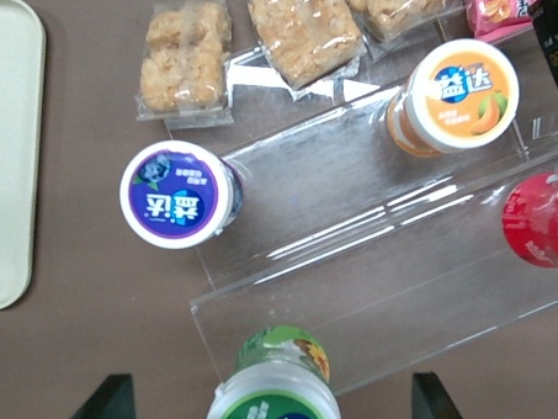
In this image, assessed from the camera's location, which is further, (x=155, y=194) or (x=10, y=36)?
(x=10, y=36)

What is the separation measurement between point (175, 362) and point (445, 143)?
0.992ft

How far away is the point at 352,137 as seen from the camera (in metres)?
0.403

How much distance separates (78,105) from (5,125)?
0.065 m

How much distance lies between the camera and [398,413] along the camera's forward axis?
0.408 m

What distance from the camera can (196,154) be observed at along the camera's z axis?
240mm

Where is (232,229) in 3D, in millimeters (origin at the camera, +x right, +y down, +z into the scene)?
(-40, 18, 412)

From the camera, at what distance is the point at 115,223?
419 mm

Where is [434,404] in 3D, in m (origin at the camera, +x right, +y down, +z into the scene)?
(0.038, 0.048, 0.113)

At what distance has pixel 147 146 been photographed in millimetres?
417

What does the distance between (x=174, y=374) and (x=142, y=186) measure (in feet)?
0.774

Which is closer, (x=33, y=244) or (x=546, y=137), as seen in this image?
(x=546, y=137)

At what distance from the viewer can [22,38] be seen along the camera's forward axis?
419 mm

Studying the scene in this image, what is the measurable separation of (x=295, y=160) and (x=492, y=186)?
0.606 feet

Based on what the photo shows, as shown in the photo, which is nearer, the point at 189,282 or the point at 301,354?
the point at 301,354

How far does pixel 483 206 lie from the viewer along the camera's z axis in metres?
0.258

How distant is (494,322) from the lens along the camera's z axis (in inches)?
10.29

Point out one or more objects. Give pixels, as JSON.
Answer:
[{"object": "clear acrylic steps", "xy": [425, 270]}]
